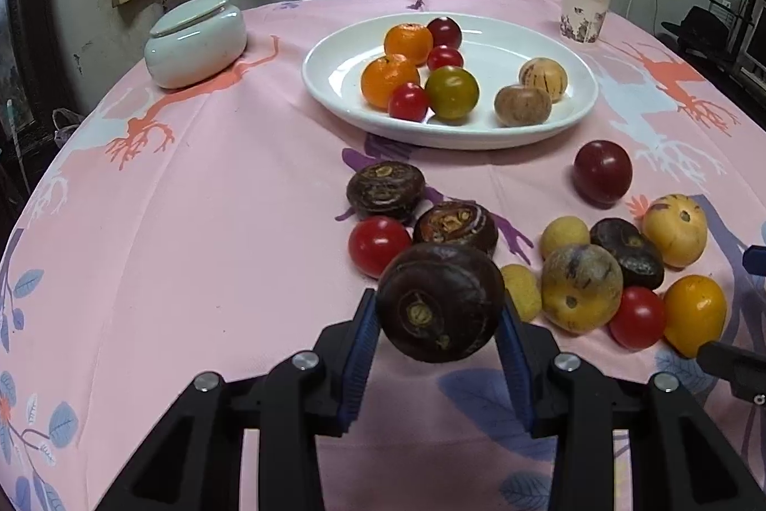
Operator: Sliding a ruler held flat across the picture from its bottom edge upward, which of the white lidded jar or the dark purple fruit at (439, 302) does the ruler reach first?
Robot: the dark purple fruit
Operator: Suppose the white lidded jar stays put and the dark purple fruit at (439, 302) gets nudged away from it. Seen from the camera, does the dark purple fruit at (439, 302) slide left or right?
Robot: right
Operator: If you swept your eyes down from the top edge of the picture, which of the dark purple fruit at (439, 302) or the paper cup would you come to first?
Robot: the paper cup
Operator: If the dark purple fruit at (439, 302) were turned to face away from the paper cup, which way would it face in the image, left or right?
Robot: left
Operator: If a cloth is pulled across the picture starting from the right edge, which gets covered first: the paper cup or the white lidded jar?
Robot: the paper cup
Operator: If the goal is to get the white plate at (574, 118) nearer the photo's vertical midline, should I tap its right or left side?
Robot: right
